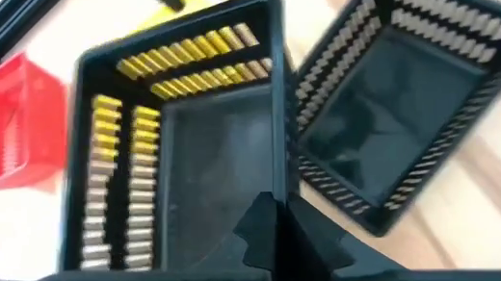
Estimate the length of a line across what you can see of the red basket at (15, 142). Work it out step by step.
Physical size: about 16.0 cm
Edges: (14, 186), (16, 56)
Size in the image = sqrt((16 - 14)^2 + (186 - 56)^2) = 130 px
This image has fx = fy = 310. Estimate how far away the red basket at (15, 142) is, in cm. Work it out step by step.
Depth = focal length * physical size / size in the image = 310 * 16.0 / 130 = 38.2 cm
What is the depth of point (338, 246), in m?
0.065
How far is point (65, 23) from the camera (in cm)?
44.5
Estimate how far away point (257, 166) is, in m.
0.151
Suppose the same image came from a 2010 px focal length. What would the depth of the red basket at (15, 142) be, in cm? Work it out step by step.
Depth = focal length * physical size / size in the image = 2010 * 16.0 / 130 = 247.4 cm
